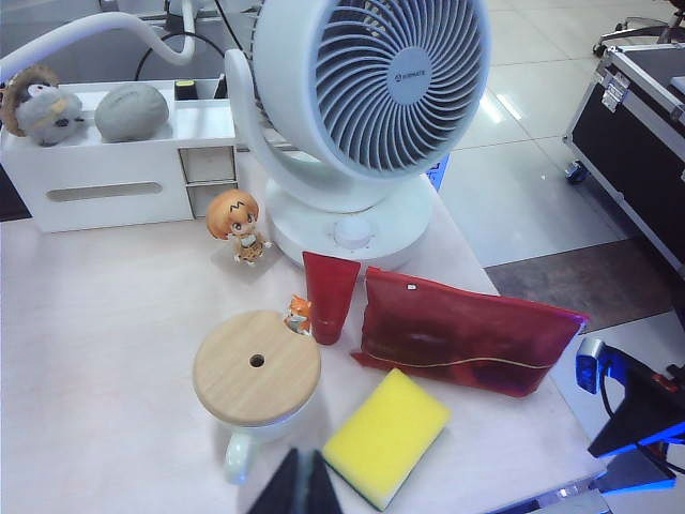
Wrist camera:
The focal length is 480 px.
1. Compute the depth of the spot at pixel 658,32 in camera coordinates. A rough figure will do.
approx. 2.84 m
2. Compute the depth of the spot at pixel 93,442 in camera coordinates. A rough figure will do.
approx. 0.43 m
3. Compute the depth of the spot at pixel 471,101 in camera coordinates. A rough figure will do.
approx. 0.46 m
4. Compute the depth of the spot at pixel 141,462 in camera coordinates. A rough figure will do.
approx. 0.42 m
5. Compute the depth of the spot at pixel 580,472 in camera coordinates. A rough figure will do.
approx. 0.45 m
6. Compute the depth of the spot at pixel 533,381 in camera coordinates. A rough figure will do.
approx. 0.47 m
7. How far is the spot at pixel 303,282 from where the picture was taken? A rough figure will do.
approx. 0.57 m
